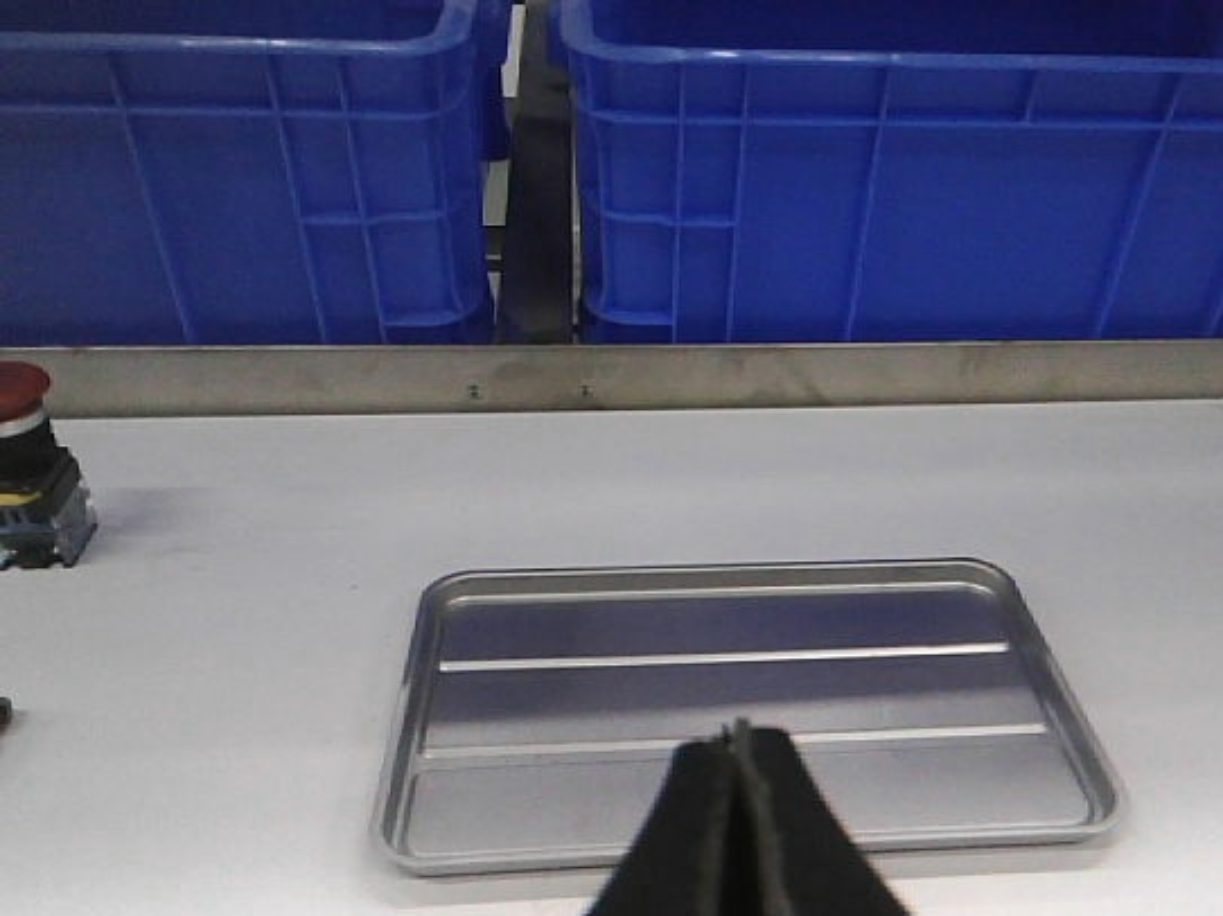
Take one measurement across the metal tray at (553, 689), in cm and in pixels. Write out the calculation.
True span ≈ 23.8 cm
Edges: (398, 726), (1070, 699)
Span in the image = sqrt((1070 - 398)^2 + (726 - 699)^2) = 673 px
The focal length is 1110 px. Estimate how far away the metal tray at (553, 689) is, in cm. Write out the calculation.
Distance from the camera = focal length * true span / span in the image = 1110 * 23.8 / 673 = 39.3 cm
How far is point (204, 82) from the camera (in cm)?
48.1
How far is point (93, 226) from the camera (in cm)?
52.0
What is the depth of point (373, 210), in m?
0.528
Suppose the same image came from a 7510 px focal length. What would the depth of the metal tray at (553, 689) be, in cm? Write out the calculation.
Distance from the camera = focal length * true span / span in the image = 7510 * 23.8 / 673 = 265.6 cm
